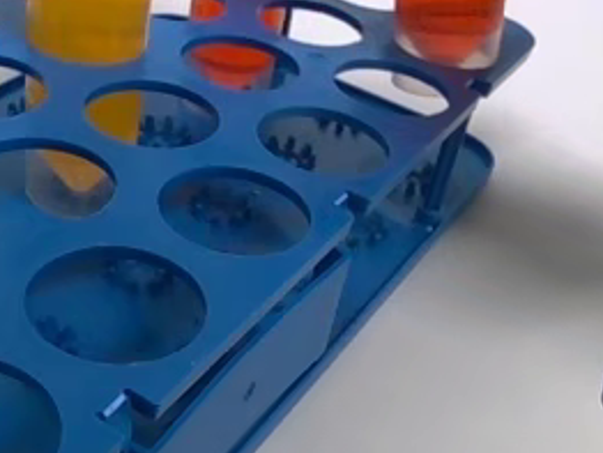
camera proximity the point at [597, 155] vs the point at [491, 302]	point at [491, 302]
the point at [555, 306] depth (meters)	0.238
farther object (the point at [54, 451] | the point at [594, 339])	point at [594, 339]
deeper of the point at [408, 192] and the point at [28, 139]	point at [408, 192]
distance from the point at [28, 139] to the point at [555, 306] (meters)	0.138
